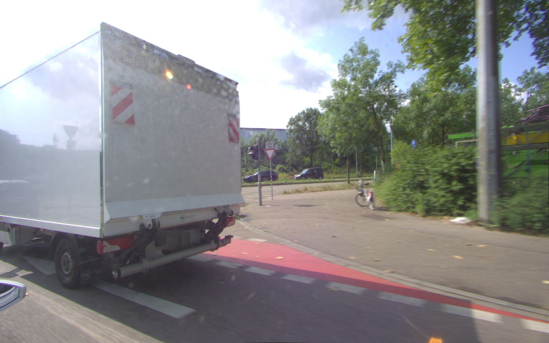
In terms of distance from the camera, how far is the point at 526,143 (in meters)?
11.8

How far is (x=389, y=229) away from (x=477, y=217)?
1913mm

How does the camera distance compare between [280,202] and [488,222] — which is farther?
[280,202]

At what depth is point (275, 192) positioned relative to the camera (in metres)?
23.8

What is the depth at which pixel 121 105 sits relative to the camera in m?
3.62

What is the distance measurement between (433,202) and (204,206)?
21.7 ft

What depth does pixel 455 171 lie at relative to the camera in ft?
26.3

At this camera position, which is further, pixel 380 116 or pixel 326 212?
pixel 380 116

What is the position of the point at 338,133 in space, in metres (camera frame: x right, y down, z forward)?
(3.41, -2.20, 15.00)

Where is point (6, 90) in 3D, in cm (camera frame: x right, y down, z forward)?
(-446, -137, 467)

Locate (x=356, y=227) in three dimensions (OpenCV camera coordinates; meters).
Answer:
(2.22, 1.31, 7.63)

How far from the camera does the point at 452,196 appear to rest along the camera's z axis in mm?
7915

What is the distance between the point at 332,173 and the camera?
5780 cm

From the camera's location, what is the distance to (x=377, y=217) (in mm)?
8808

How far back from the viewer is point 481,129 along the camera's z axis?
667cm

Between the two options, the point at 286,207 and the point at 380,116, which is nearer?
the point at 286,207

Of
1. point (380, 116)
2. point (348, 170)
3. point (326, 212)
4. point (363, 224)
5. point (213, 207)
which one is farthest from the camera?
point (348, 170)

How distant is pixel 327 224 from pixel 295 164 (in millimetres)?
50739

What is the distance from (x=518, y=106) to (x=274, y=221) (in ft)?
91.7

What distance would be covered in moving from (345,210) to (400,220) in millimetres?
2728

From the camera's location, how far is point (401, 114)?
22.5 m

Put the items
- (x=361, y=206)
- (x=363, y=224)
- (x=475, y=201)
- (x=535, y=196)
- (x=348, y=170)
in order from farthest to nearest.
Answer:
(x=348, y=170) → (x=361, y=206) → (x=363, y=224) → (x=475, y=201) → (x=535, y=196)

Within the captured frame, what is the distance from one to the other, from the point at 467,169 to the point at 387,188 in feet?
10.9
